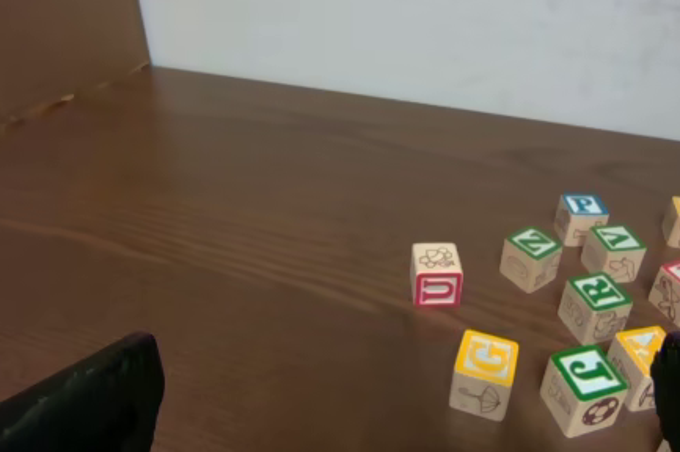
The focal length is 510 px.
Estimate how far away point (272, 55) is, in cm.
65.1
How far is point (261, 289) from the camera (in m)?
0.342
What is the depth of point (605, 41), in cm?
54.4
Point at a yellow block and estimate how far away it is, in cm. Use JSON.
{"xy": [489, 353], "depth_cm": 26.6}
